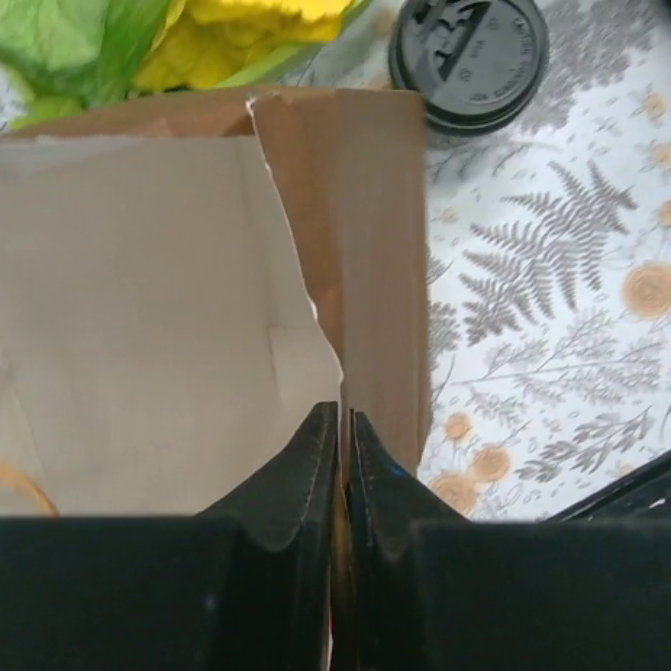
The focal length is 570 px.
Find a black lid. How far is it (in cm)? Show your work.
Pixel: (471, 54)
Endpoints: (390, 68), (544, 68)
Size in pixels = 544 - 390 = 154 px
Physical size ≈ 8.6 cm
Distance = focal length × physical size / size in pixels = 570 × 8.6 / 154 = 31.8 cm
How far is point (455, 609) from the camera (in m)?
0.030
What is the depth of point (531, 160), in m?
0.414
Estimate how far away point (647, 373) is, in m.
0.425
